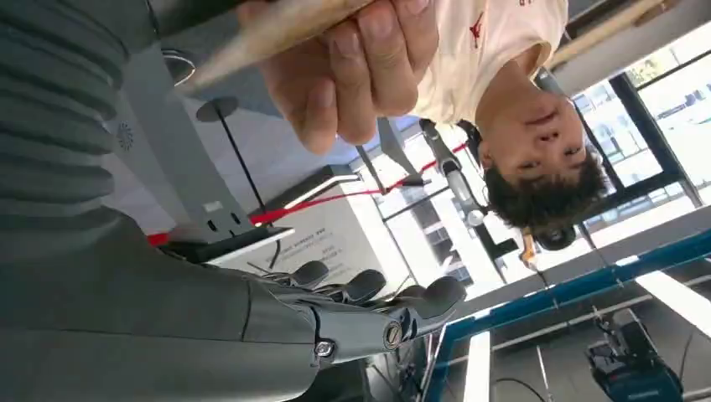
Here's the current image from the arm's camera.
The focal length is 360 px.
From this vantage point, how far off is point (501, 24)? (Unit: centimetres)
Approximately 71.7 cm.
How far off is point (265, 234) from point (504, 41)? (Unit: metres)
Around 0.933 m, point to point.
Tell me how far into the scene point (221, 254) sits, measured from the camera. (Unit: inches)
I'd say 43.8 in.
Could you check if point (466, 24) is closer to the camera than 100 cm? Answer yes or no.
yes
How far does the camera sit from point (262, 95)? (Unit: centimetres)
I'd estimate 266.9 cm.
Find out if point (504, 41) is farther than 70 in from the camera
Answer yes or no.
no
